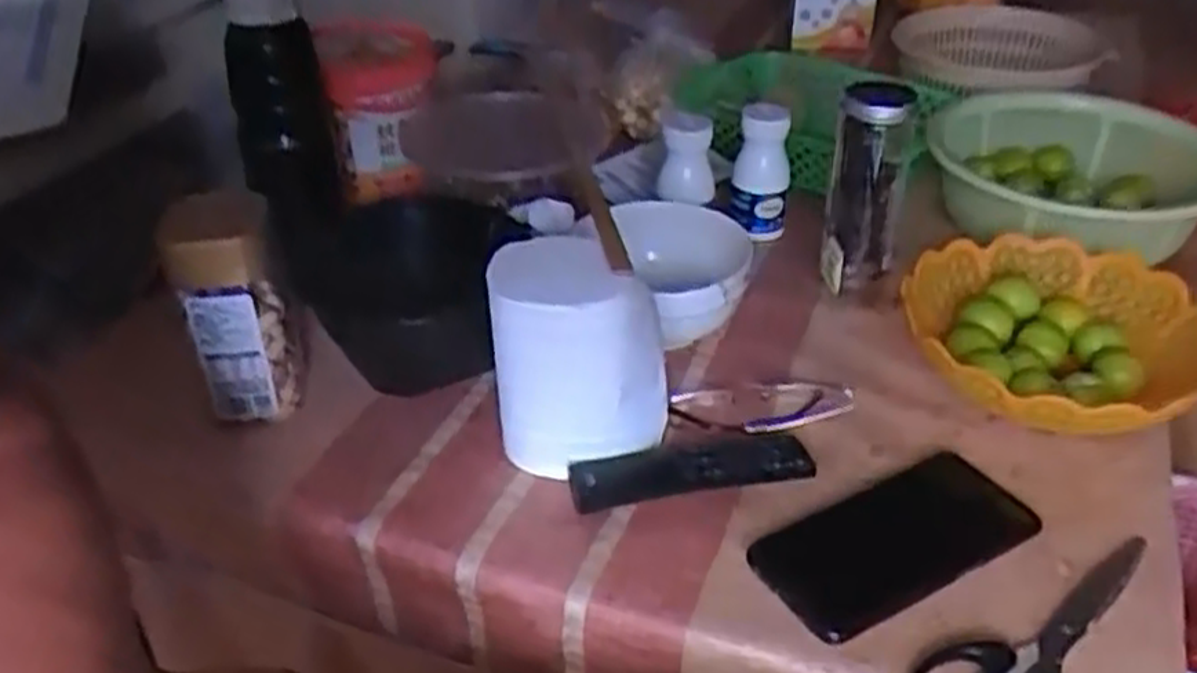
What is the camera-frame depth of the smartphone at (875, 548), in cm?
57.8
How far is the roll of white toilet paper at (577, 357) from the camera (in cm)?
62.5
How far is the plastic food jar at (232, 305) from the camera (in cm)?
65.5
